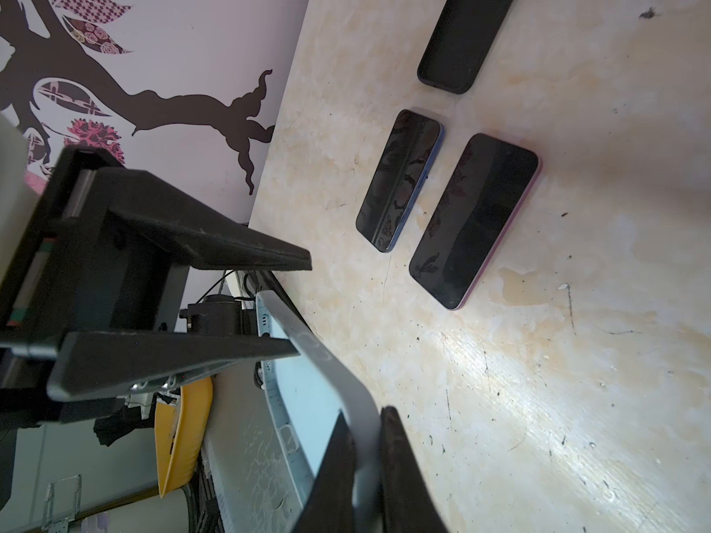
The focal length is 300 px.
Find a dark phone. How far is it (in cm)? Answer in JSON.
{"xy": [497, 169], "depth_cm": 25.8}
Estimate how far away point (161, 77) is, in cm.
53.3
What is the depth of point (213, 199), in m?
0.676
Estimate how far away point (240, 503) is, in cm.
57.3
